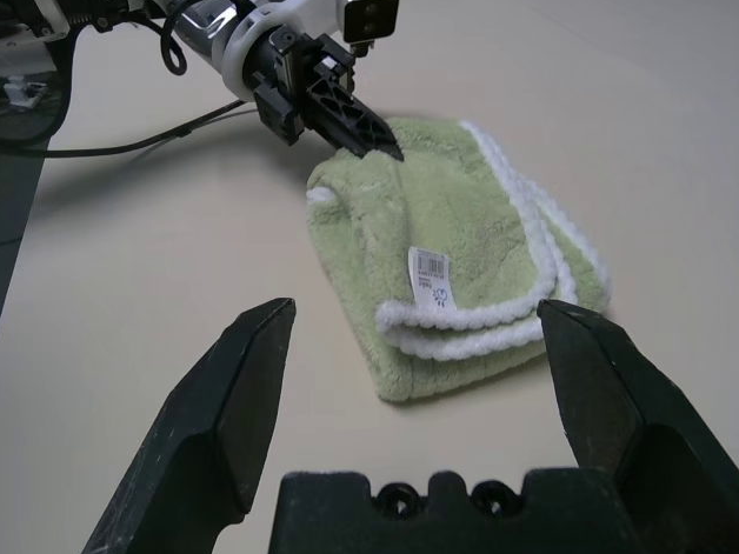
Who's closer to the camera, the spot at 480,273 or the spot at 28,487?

spot at 28,487

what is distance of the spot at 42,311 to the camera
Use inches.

9.8

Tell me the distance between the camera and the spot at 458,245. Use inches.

9.8

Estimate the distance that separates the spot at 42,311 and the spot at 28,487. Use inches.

3.9

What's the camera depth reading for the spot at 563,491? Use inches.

2.5

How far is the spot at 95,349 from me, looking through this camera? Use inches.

9.2

